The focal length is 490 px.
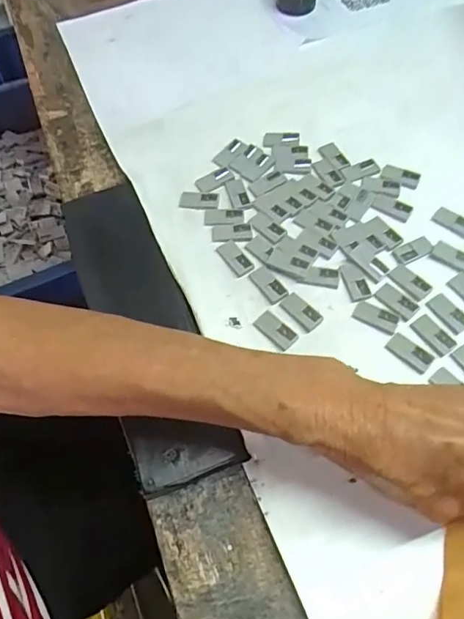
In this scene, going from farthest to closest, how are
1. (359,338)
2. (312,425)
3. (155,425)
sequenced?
1. (359,338)
2. (155,425)
3. (312,425)

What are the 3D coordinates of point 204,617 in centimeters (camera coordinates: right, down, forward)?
(-1.3, 15.3, 24.4)

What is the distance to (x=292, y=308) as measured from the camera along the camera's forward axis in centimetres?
32.1

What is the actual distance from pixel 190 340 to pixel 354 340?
0.119 meters

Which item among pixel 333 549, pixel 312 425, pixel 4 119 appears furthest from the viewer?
pixel 4 119

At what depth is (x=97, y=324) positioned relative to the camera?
0.241 meters

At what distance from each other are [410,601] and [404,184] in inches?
10.78

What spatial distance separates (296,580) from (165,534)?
72 mm

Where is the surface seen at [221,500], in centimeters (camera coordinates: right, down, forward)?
(-0.6, 10.5, 26.9)

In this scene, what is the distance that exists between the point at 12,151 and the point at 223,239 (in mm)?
418

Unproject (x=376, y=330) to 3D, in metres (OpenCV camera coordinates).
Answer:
(0.092, 0.013, 0.314)

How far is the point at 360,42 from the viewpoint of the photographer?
441mm

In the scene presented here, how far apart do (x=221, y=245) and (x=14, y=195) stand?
0.339 metres

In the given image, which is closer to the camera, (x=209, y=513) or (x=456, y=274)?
(x=209, y=513)

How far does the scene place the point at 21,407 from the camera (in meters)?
0.241

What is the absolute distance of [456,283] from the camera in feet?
1.077

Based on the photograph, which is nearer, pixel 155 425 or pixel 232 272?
pixel 155 425

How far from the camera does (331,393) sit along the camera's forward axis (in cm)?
22.1

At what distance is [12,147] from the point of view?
634mm

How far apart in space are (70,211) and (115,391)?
18.4cm

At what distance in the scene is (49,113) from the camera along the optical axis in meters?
0.427

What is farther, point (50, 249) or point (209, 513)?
point (50, 249)

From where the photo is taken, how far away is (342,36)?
1.473 ft
